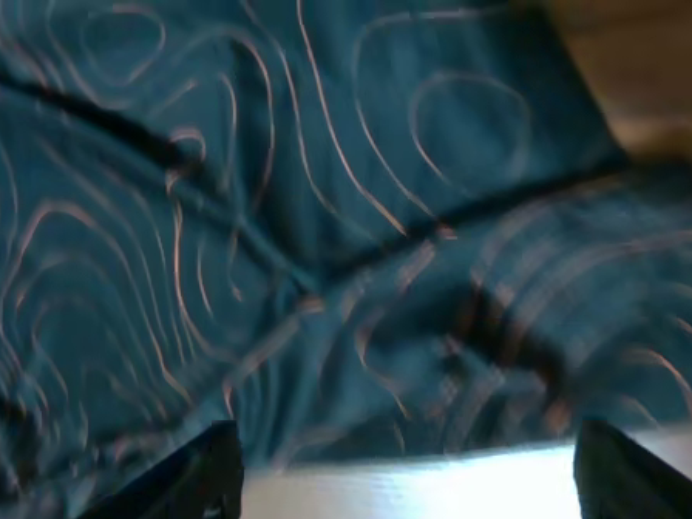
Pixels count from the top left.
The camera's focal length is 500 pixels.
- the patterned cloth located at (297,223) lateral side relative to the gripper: Left
